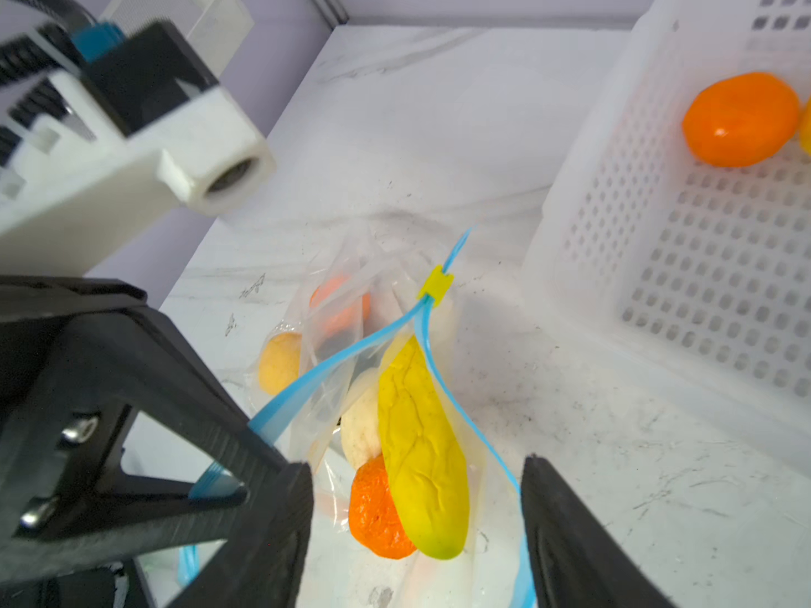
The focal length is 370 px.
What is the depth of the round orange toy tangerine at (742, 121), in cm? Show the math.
Physical size ≈ 5.7 cm
Edge pixels: (726, 79), (758, 161)
Size in the image = √((758 - 726)² + (161 - 79)²) = 88 px
Distance = focal length × physical size / size in the image = 370 × 5.7 / 88 = 24.0 cm
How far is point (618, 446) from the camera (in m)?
0.25
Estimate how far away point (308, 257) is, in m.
0.47
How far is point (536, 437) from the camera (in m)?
0.28
